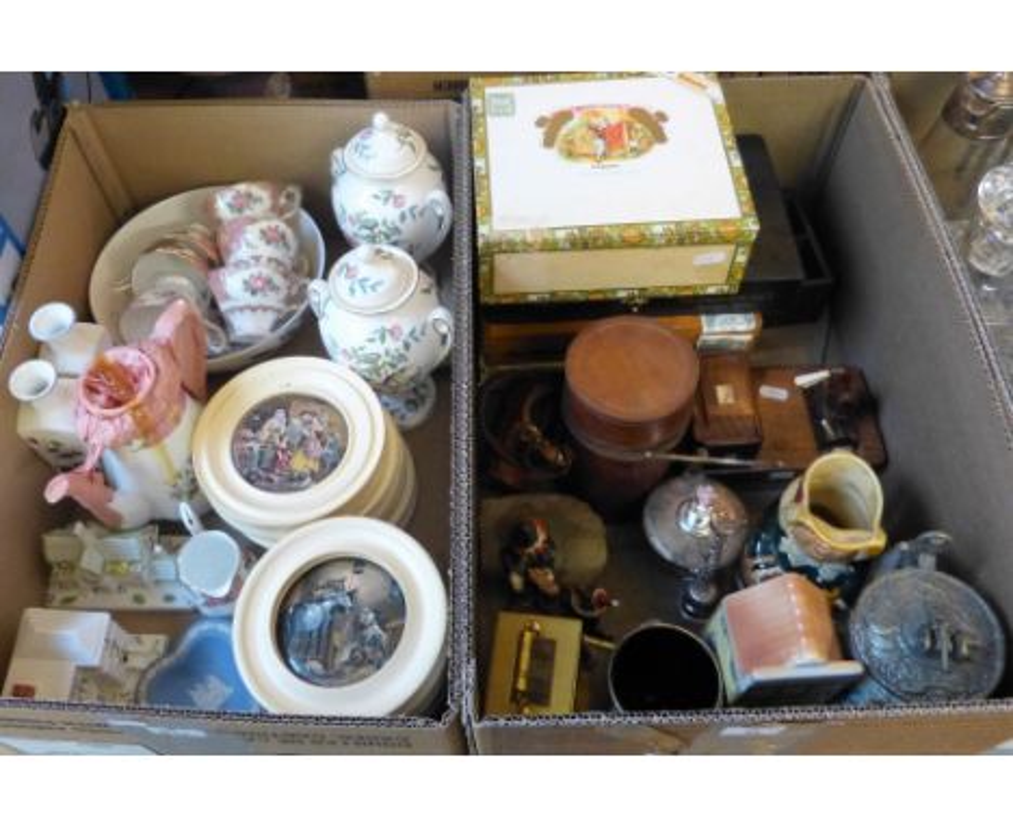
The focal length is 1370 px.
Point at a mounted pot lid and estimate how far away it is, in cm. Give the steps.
Position in the image: (343, 622)
Endpoints: (232, 639), (446, 607)
Span in the image = √((446 - 232)² + (639 - 607)²) = 216 px
True span ≈ 16.0 cm
Depth = focal length · true span / span in the image = 1370 · 16.0 / 216 = 101.5 cm
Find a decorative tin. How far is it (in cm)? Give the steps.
Position in the image: (607, 189)
Endpoints: (475, 176), (752, 202)
Span in the image = √((752 - 475)² + (202 - 176)²) = 278 px
True span ≈ 23.3 cm
Depth = focal length · true span / span in the image = 1370 · 23.3 / 278 = 114.8 cm
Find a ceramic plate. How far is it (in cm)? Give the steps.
Position in the image: (156, 228)
Endpoints: (98, 258), (321, 276)
Span in the image = √((321 - 98)² + (276 - 258)²) = 224 px
True span ≈ 20.6 cm
Depth = focal length · true span / span in the image = 1370 · 20.6 / 224 = 126.0 cm
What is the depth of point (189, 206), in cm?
128.7
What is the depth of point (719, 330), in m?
1.21
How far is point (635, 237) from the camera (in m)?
1.11
